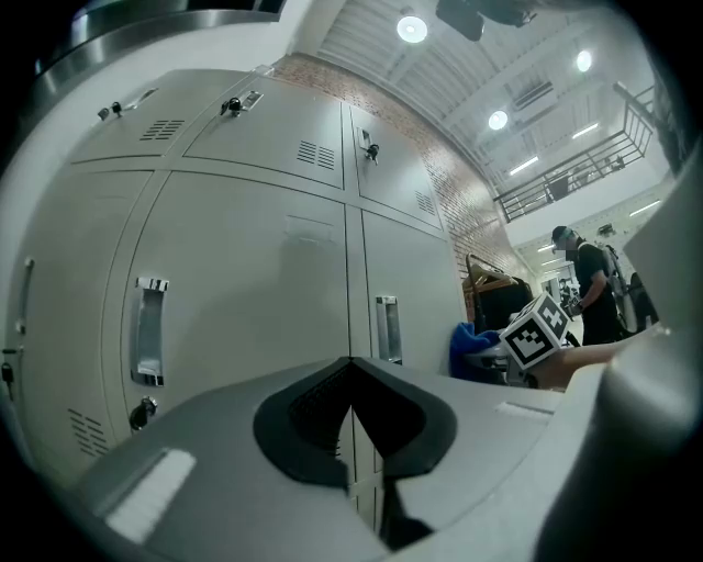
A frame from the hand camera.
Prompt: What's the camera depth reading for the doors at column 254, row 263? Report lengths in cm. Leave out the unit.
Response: 16.9

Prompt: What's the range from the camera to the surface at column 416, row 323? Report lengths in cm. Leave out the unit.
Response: 26.3

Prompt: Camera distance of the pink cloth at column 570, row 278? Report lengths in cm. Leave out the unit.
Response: Not in frame.

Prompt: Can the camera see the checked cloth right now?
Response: No.

